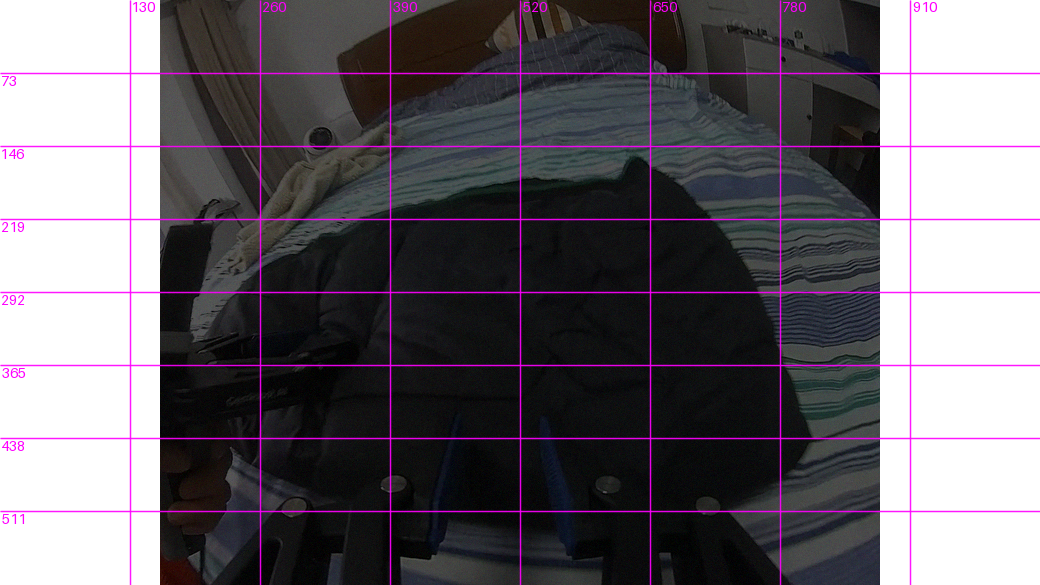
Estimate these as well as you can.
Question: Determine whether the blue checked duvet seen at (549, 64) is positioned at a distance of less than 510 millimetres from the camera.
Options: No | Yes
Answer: No

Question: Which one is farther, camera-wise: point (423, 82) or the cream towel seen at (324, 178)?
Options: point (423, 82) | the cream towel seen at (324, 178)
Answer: point (423, 82)

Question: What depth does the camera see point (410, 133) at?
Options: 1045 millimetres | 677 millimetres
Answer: 1045 millimetres

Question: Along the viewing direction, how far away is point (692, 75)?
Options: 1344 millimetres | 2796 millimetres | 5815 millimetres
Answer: 1344 millimetres

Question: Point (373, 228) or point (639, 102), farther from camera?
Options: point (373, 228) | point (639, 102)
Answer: point (639, 102)

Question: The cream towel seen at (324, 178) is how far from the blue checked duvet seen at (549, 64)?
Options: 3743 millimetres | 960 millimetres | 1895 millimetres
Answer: 960 millimetres

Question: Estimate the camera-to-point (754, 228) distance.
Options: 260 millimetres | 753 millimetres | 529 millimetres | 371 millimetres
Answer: 260 millimetres

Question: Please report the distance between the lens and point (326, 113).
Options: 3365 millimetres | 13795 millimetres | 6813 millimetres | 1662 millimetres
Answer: 1662 millimetres

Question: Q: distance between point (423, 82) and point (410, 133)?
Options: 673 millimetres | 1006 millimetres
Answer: 673 millimetres

